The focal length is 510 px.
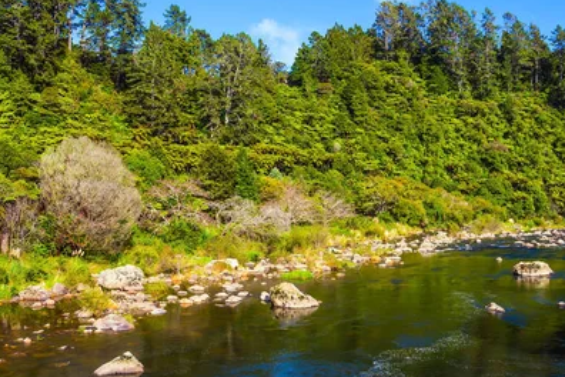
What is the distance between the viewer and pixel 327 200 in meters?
47.7

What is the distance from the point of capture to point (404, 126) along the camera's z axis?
75.4 metres

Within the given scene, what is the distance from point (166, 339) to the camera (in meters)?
19.2

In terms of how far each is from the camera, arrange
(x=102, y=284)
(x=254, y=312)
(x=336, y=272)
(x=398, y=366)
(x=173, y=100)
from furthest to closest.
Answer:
1. (x=173, y=100)
2. (x=336, y=272)
3. (x=102, y=284)
4. (x=254, y=312)
5. (x=398, y=366)

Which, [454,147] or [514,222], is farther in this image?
[454,147]

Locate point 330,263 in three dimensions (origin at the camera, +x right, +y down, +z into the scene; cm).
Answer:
(331, 514, 3501)

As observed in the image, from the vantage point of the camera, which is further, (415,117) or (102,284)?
(415,117)

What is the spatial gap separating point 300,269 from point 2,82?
1402 inches

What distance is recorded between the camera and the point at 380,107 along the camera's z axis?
79051 mm

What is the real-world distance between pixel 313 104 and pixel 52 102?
34.5 metres

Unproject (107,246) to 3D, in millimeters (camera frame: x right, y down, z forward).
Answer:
(-10353, 3422, 30887)

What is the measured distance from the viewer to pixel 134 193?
32471mm

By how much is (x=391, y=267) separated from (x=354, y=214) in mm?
16236

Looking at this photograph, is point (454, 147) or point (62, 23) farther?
point (454, 147)

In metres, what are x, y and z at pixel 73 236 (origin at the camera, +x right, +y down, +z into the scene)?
(-12.07, 2.76, 30.18)

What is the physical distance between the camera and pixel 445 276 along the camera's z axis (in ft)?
101

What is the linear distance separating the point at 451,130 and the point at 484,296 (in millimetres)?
57135

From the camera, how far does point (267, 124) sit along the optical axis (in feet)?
209

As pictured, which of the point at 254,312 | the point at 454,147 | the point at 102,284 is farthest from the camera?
the point at 454,147

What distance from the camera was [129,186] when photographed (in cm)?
3295

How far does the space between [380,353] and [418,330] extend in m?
3.14

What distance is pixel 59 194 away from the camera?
30.2 m

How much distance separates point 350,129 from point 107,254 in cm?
4448
